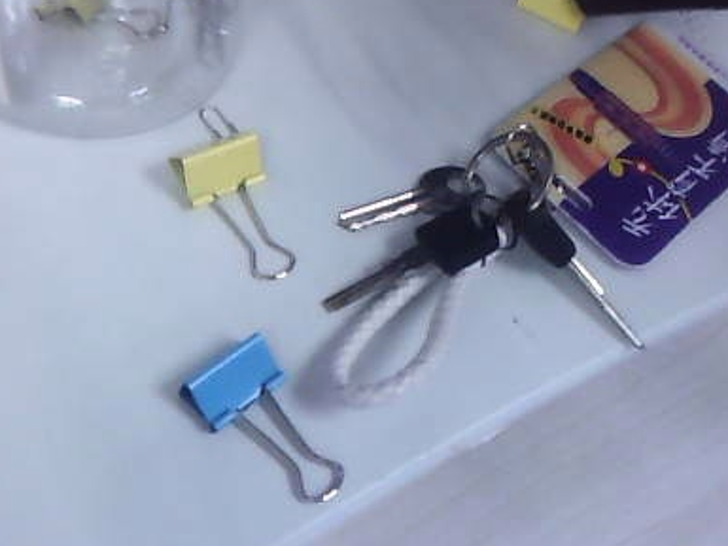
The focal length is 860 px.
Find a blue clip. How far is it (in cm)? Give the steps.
Pixel: (241, 378)
Edge pixels: (217, 359), (314, 501)
Apparent size = √((314 - 217)² + (501 - 359)²) = 172 px
Real size ≈ 4.6 cm
Depth = focal length × real size / apparent size = 860 × 4.6 / 172 = 23.0 cm
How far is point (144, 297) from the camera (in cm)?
24.4
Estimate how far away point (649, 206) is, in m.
0.294
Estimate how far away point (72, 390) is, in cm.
22.8
